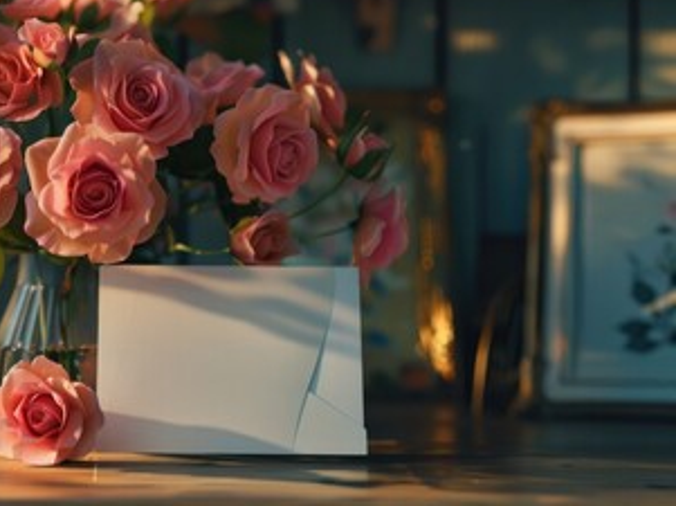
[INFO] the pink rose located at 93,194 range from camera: 1.38 metres
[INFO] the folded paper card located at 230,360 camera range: 1.44 metres
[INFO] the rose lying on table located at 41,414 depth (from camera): 1.40 metres
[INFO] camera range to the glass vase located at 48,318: 1.51 metres
